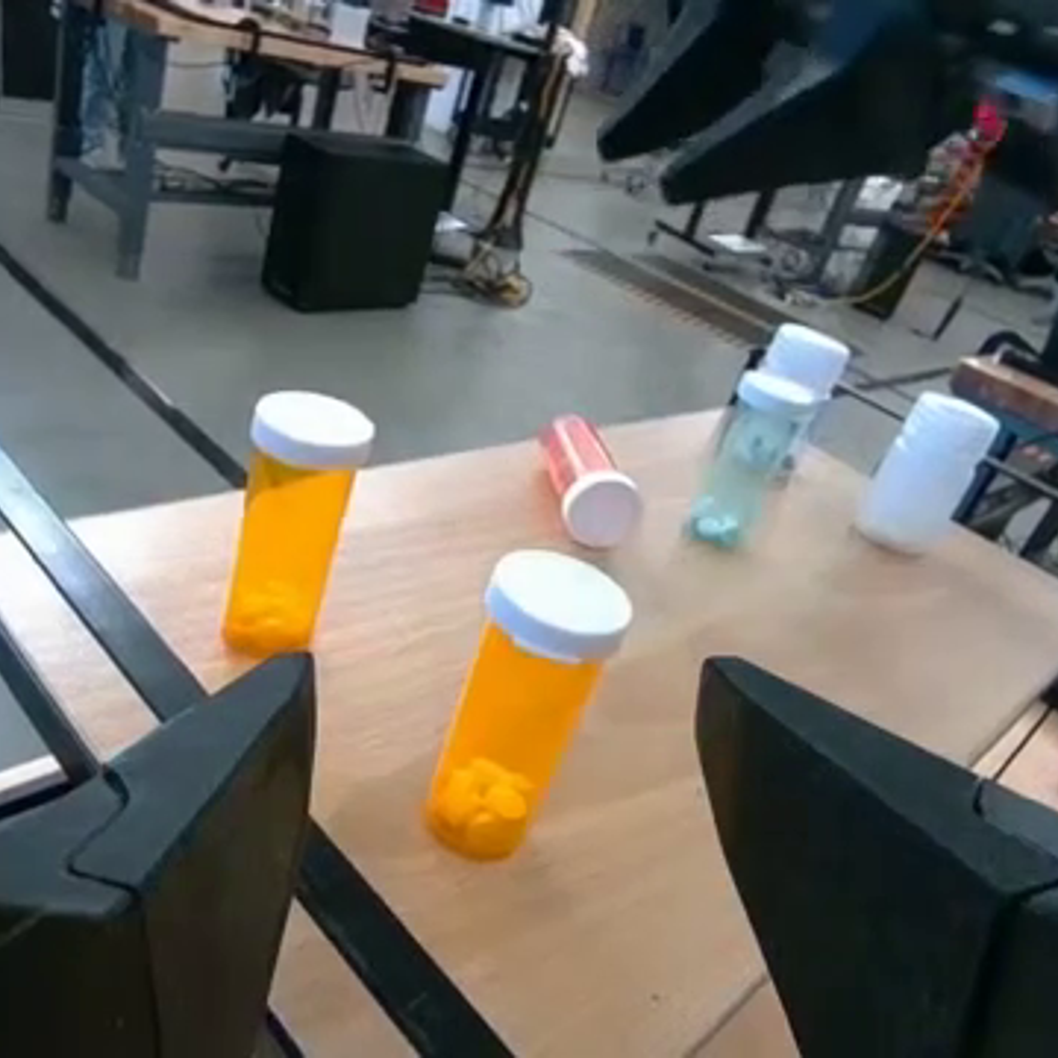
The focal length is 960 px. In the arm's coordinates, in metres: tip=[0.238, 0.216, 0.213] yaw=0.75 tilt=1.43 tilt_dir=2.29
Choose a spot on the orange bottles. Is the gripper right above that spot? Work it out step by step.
Orange bottles: pixel (527, 706)
Spot straight below the gripper: below the image
Gap right in the image ~ 0.016 m
Gap up in the image ~ 0.054 m
Image right, in the arm's axes = (cos(yaw), sin(yaw)) = (cos(0.75), sin(0.75)) = (0.732, 0.682)
Image up, in the arm's axes = (-sin(yaw), cos(yaw)) = (-0.682, 0.732)
Move = gap right * image right + gap up * image up = 0.016 * (0.732, 0.682) + 0.054 * (-0.682, 0.732) = (-0.025, 0.050) m
Target = tip + move = (0.238, 0.216) + (-0.025, 0.050) = (0.213, 0.266) m
Distance to move = sqrt((-0.025)**2 + 0.050**2) = 0.056 m
Lined up (within 0.02 m)? 0.056 >= 0.02, so no
